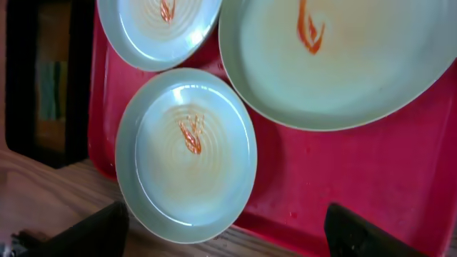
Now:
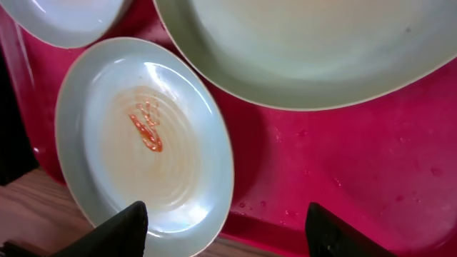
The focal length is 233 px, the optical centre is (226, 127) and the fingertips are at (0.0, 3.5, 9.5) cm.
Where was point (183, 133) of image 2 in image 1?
[220, 141]
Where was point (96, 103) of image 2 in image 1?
[156, 112]
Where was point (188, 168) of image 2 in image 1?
[218, 169]
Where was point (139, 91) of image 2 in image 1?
[192, 107]
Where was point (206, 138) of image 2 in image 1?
[236, 146]
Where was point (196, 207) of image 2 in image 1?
[218, 202]
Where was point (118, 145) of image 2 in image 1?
[164, 146]
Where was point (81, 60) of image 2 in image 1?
[156, 79]
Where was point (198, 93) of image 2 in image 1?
[237, 113]
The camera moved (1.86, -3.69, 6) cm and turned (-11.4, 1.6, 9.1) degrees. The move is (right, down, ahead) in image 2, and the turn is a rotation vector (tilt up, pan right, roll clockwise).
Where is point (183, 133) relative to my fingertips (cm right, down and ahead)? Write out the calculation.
In image 1: (220, 141)
Lens distortion: small
Corrected for the turn = (220, 141) rotated by (11.4, -1.6, -9.1) degrees = (212, 96)
Parallax in y = 96 - 133 = -37 px
Pixels from centre = 96 - 127 = -31 px
Depth = (focal length * move down - pixels from centre * move ahead) / parallax = (233 * (-3.69) - (-31) * 6) / (-37) = (-859.77 - (-186)) / (-37) = -673.77 / (-37) = 18.2 cm
Right of the camera = (x - centre x) * depth / focal length = (183 - 226) * 18.2 / 233 = -3.4 cm
Down from the camera = (y - centre y) * depth / focal length = (133 - 127) * 18.2 / 233 = 0.5 cm
Offset = (right, down, depth) - fingertips = (-3.4, 0.5, 18.2) - (0.0, 3.5, 9.5) = (-3.4, -3.0, 8.7) cm
If I closed now, would that point be between the fingertips? no
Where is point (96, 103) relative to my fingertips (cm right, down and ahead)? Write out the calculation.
In image 1: (156, 112)
Lens distortion: small
Corrected for the turn = (156, 112) rotated by (11.4, -1.6, -9.1) degrees = (141, 76)
Parallax in x = 141 - 96 = 45 px
Pixels from centre = 141 - 226 = -85 px
Depth = (focal length * move right - pixels from centre * move ahead) / parallax = (233 * 1.86 - (-85) * 6) / 45 = (433.38 - (-510)) / 45 = 943.38 / 45 = 21.0 cm
Right of the camera = (x - centre x) * depth / focal length = (96 - 226) * 21.0 / 233 = -11.7 cm
Down from the camera = (y - centre y) * depth / focal length = (103 - 127) * 21.0 / 233 = -2.2 cm
Offset = (right, down, depth) - fingertips = (-11.7, -2.2, 21.0) - (0.0, 3.5, 9.5) = (-11.7, -5.7, 11.5) cm
If I closed now, would that point be between the fingertips? no
